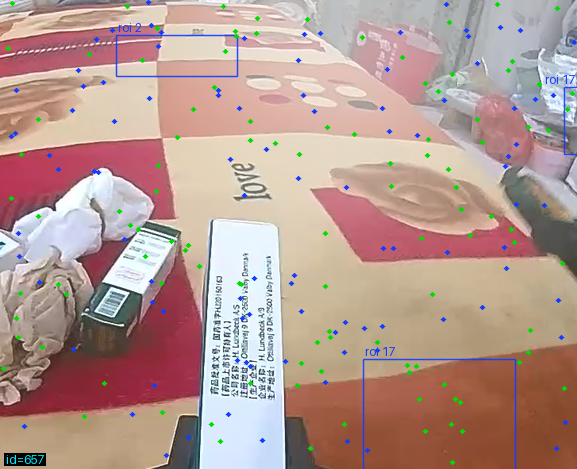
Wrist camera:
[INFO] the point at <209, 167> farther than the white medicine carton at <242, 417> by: 266 mm
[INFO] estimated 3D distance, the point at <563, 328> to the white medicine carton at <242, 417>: 255 mm
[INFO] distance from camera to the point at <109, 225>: 260 mm
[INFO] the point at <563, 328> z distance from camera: 271 mm
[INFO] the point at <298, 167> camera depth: 382 mm
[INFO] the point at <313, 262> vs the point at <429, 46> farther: The point at <429, 46>
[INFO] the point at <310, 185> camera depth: 361 mm
